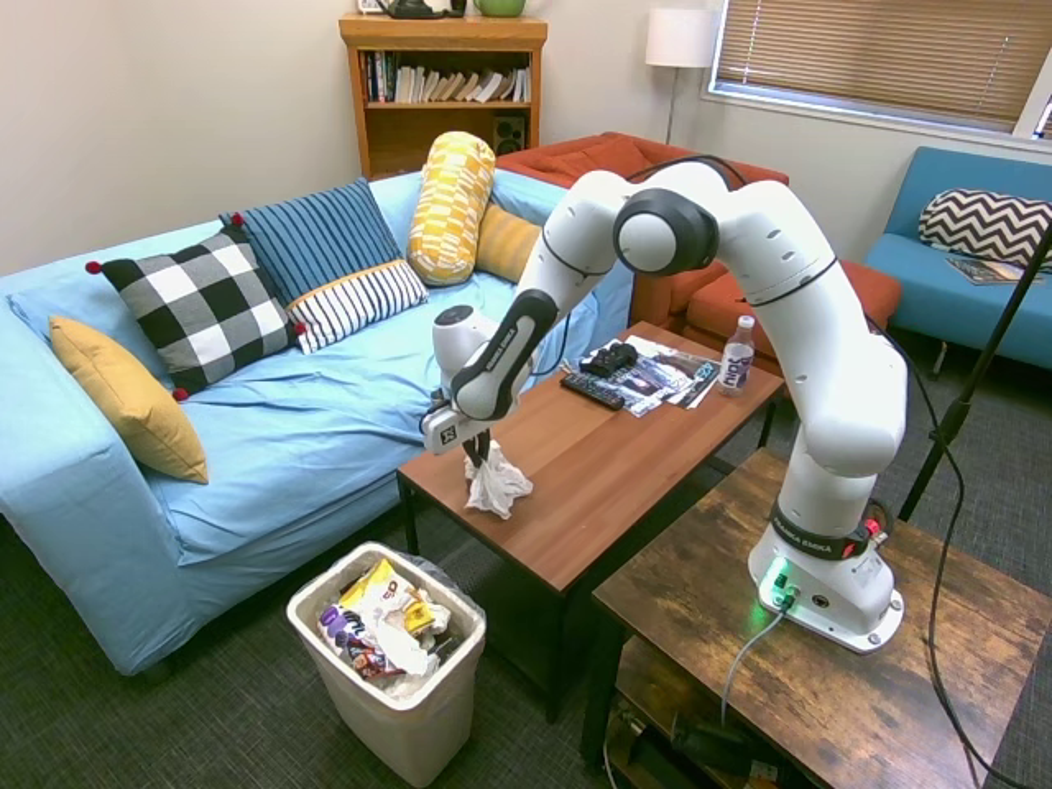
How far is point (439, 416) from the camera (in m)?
1.146
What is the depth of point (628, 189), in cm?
82.7
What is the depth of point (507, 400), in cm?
99.5
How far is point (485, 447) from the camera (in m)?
1.256
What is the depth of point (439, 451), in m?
1.170
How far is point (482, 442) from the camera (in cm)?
124.6
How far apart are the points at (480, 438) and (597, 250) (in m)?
0.501
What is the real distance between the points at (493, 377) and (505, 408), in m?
0.059
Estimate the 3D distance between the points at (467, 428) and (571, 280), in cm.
40.4
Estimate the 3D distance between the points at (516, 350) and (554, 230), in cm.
17.7
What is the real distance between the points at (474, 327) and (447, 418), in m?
0.183
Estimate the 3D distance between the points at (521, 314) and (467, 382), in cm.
14.8
